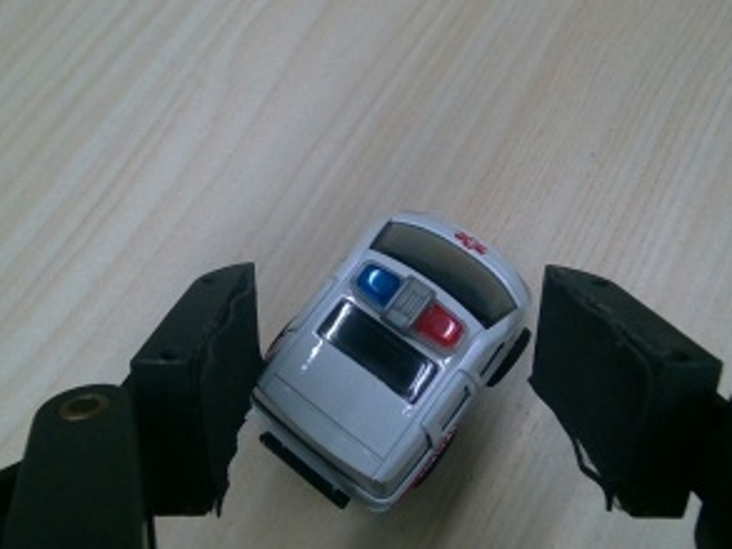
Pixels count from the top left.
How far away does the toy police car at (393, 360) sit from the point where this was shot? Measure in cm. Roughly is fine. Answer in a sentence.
The toy police car at (393, 360) appears at a camera distance of 10 cm.

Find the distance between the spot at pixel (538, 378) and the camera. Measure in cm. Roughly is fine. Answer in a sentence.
The depth of the spot at pixel (538, 378) is 10 cm.

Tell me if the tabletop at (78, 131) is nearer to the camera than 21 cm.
Yep.

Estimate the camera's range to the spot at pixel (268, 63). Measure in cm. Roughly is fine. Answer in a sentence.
From the lens, the spot at pixel (268, 63) is about 16 cm away.

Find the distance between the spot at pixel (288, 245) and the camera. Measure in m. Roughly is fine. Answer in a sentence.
Measured from the camera, the spot at pixel (288, 245) is 0.14 m away.

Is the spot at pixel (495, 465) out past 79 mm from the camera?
Yep.

